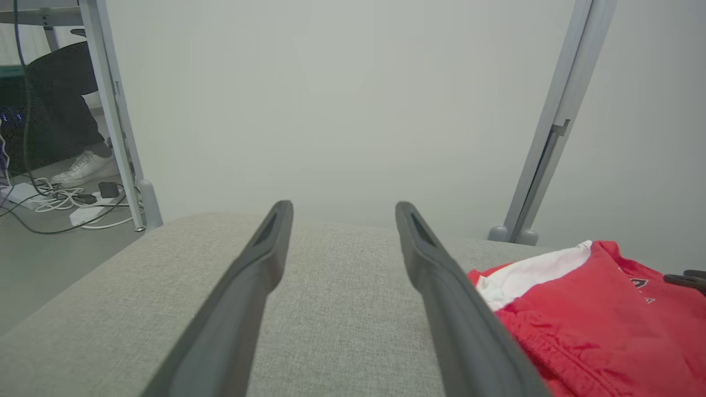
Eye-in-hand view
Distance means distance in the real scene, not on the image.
how far is it pixel (136, 223) to pixel (89, 118)
Use a full sentence.
The straight-line distance between pixel (136, 223) and pixel (89, 118) is 0.748 m.
Judging from the image, how far is pixel (382, 173) from pixel (652, 213)? Use a full sentence.
Between pixel (382, 173) and pixel (652, 213), the distance is 0.628 m.
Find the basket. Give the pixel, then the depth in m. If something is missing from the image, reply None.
None
